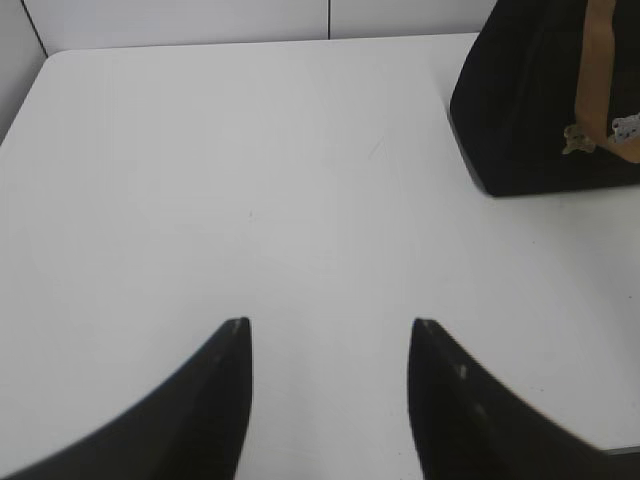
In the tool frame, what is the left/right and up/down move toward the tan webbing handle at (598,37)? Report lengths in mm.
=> Right: 192 millimeters, up: 75 millimeters
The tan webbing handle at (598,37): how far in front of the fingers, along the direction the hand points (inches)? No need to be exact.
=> 11 inches
